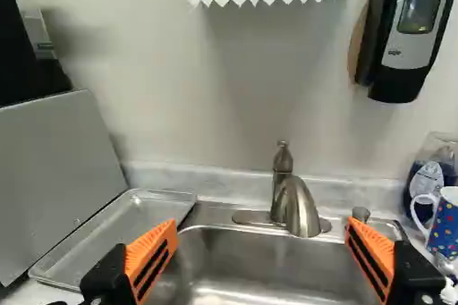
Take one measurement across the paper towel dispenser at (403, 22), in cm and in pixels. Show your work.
Real size: about 12.9 cm
Edge pixels: (367, 16), (443, 30)
Apparent size = sqrt((443 - 367)^2 + (30 - 16)^2) = 77 px
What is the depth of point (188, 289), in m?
0.580
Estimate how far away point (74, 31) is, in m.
0.516
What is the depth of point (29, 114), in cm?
38.8
